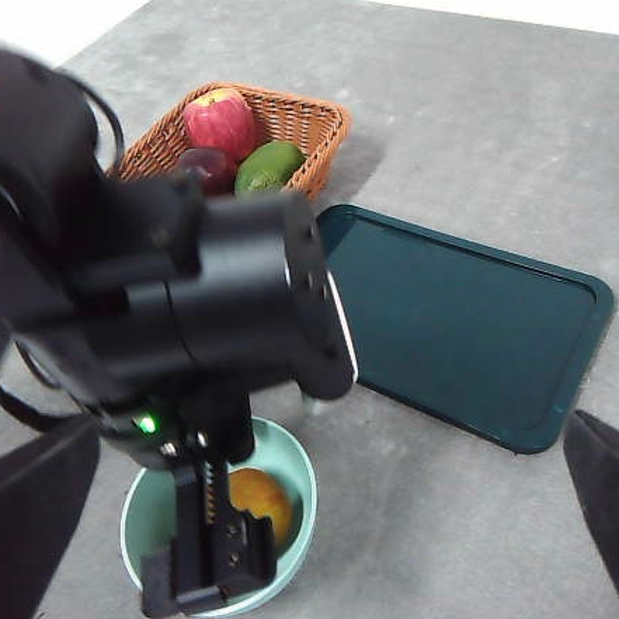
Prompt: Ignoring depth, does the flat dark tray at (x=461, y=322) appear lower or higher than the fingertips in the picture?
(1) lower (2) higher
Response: 2

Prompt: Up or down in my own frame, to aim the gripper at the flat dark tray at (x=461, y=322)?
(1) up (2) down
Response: 2

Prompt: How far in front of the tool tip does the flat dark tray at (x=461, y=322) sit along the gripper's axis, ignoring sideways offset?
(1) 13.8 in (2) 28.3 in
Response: 1

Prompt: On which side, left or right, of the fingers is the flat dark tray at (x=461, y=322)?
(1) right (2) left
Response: 1

